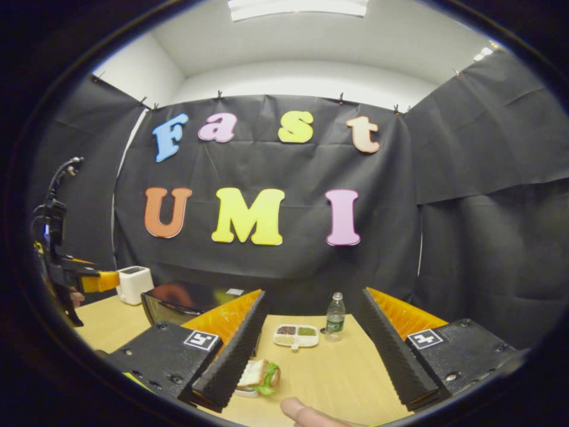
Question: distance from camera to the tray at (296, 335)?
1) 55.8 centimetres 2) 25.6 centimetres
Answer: 1) 55.8 centimetres

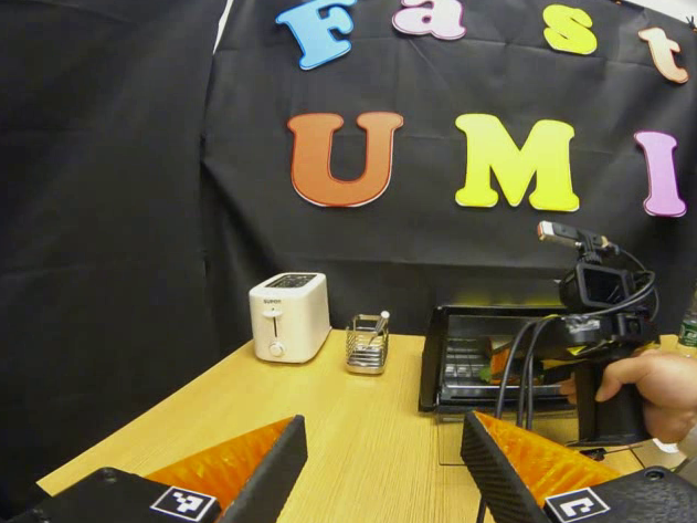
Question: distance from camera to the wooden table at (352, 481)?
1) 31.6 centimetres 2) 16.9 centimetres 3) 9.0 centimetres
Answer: 1) 31.6 centimetres

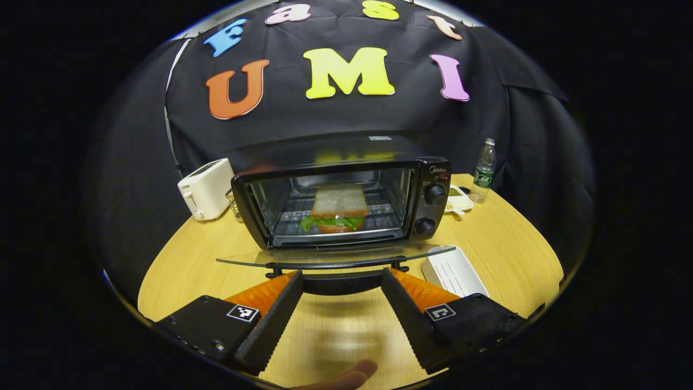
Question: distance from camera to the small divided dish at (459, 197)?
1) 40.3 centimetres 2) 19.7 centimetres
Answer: 1) 40.3 centimetres

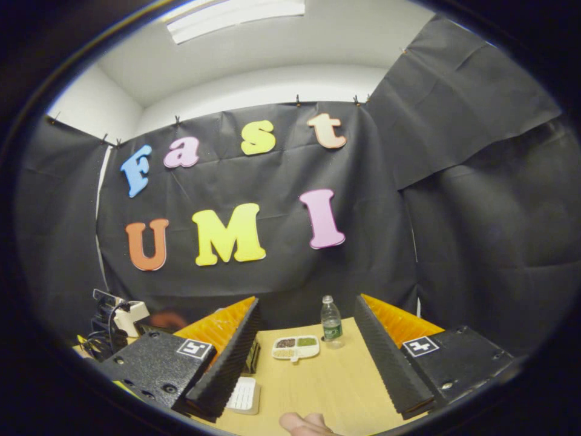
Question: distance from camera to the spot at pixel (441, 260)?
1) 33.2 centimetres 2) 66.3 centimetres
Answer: 2) 66.3 centimetres

